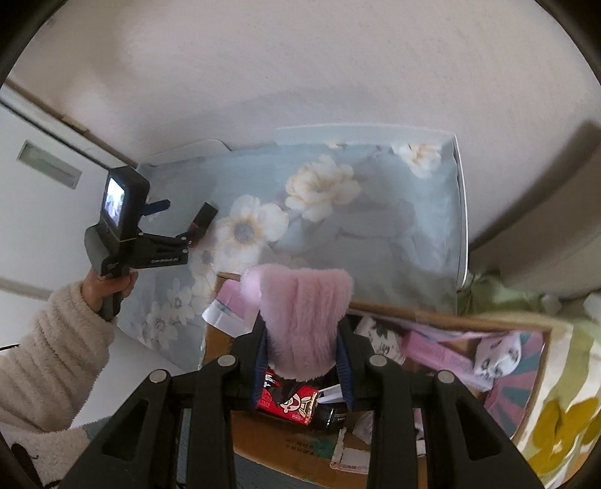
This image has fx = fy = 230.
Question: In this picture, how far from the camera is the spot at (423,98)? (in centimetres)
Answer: 18.8 centimetres.

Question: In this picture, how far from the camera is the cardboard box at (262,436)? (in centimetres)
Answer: 18.5 centimetres.

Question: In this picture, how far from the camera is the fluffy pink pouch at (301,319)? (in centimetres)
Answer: 10.5 centimetres.

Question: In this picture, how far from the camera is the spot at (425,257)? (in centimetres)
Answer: 22.9 centimetres.

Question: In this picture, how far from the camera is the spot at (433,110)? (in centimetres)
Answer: 19.7 centimetres.

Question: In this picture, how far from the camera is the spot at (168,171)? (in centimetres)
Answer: 42.6 centimetres.

